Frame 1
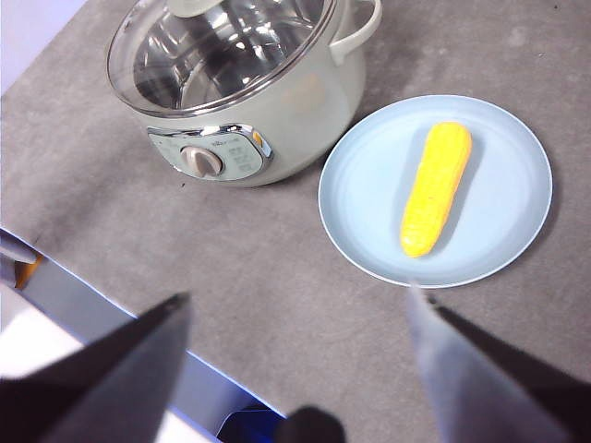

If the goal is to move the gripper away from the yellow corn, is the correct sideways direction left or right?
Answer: Left
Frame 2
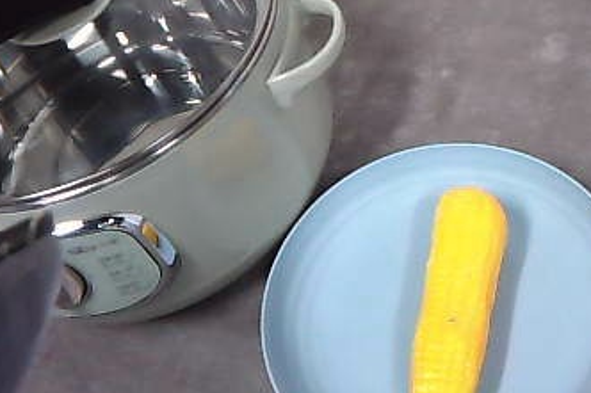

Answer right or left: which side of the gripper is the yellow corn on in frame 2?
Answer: Right
